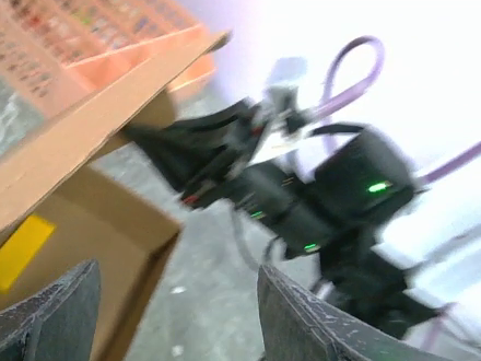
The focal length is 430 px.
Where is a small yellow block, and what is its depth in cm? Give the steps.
Pixel: (12, 258)
Edges: (4, 243), (29, 262)
Size in pixels = sqrt((29 - 4)^2 + (262 - 243)^2) = 31 px
Real size ≈ 3.0 cm
Distance from the camera = focal length * real size / size in pixels = 430 * 3.0 / 31 = 41.6 cm
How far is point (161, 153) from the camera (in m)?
0.40
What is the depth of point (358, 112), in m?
0.70
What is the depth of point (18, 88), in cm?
55.6
